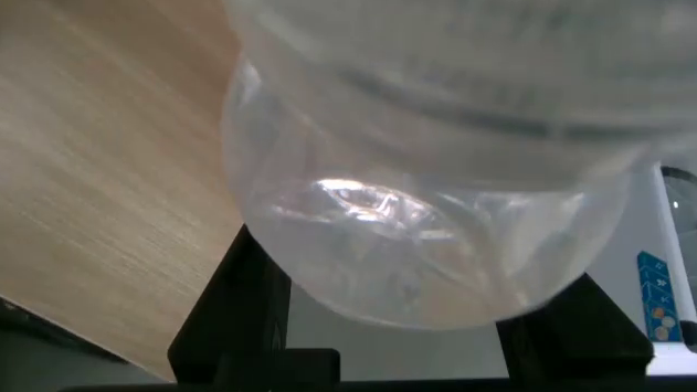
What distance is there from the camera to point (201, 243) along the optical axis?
0.41 m

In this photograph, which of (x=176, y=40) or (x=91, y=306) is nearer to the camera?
(x=91, y=306)

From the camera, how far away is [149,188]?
1.326ft

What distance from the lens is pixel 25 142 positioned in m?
0.35

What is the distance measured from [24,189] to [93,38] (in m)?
0.20

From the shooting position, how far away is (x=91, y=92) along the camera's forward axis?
40.6cm

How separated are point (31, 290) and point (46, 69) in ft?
0.79

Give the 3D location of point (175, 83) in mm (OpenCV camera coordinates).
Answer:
(-228, -148, 469)

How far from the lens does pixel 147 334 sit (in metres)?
0.35

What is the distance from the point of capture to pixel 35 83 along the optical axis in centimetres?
37.8

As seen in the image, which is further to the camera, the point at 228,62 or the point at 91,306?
the point at 228,62

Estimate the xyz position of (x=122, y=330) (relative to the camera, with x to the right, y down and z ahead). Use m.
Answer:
(-0.217, 0.129, 0.343)

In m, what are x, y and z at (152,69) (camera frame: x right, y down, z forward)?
(-0.251, -0.163, 0.458)

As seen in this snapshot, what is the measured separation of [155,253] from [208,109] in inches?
8.01

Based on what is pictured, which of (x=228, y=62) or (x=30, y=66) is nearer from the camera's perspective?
(x=30, y=66)

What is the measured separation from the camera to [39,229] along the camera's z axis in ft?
1.10

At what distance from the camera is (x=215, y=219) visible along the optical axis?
17.00 inches

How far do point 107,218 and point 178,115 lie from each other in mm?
154

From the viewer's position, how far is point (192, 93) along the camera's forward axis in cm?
47.7

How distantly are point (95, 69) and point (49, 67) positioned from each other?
43 millimetres

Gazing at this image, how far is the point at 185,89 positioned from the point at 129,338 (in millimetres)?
307
